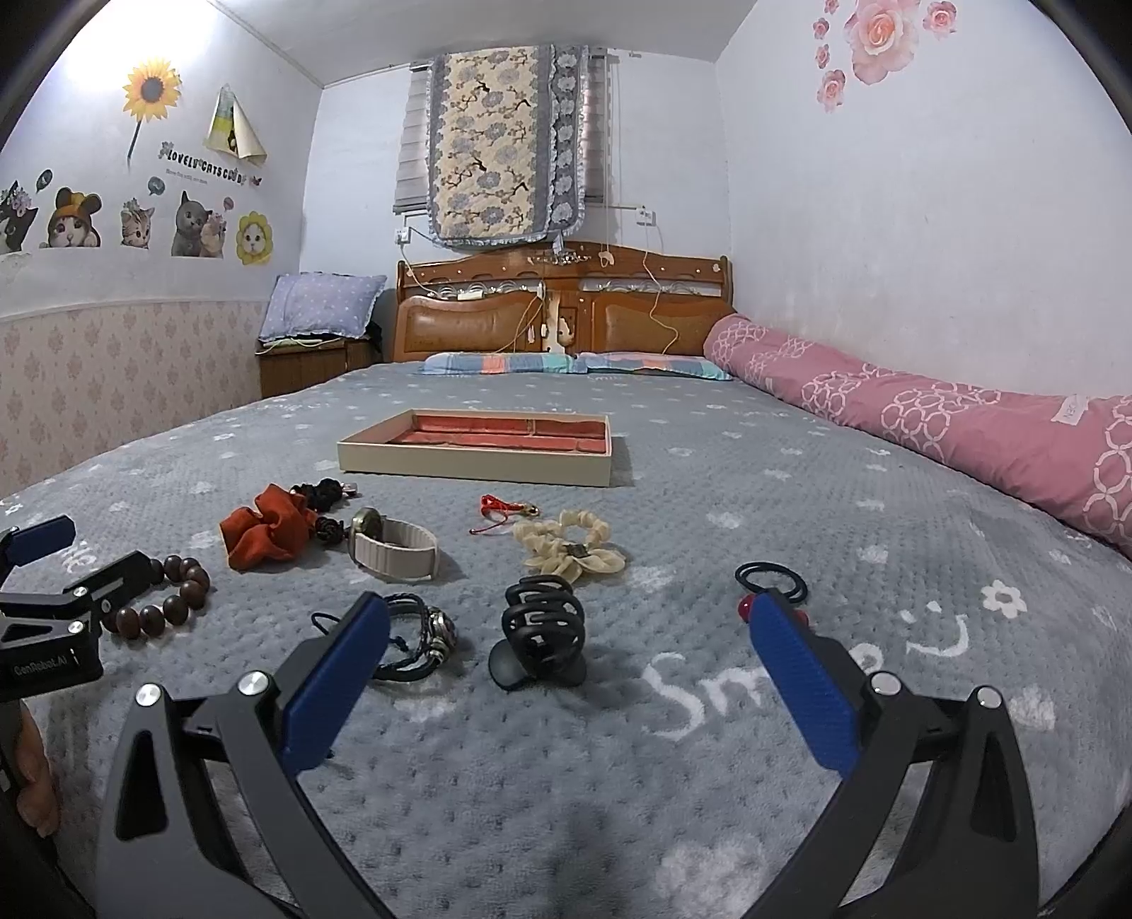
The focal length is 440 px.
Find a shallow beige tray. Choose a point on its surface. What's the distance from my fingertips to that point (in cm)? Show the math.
Where the fingertips would meet: pixel (571, 584), depth ≈ 12.9 cm
Shallow beige tray: pixel (367, 451), depth ≈ 47.5 cm
Forward = object depth − fingertip depth = 47.5 − 12.9 = 34.6 cm
Right of the fingertips ≈ -23.6 cm
Down from the fingertips ≈ -5.1 cm
Straight-line distance = √(forward² + right² + down²) = √(34.6² + (-23.6)² + (-5.1)²) = 42.2 cm
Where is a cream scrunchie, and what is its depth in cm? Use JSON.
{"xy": [544, 537], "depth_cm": 29.8}
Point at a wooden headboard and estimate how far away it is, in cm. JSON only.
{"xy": [501, 298], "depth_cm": 208.6}
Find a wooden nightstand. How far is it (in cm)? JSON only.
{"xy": [289, 368], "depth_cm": 187.8}
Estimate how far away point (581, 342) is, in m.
2.090
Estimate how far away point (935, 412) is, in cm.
57.3
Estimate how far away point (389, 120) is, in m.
1.867
